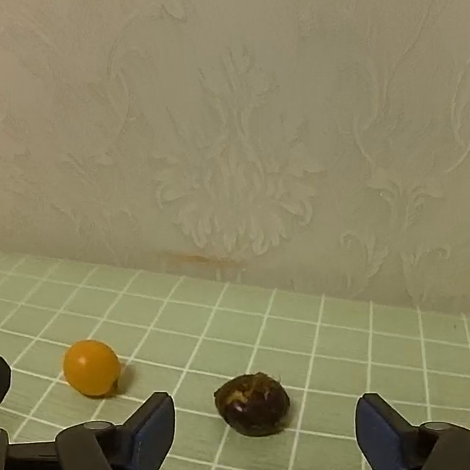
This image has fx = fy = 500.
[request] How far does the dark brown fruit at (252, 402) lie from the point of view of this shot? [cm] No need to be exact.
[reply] 25 centimeters
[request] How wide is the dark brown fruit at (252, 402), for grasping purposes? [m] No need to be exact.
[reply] 0.04 meters
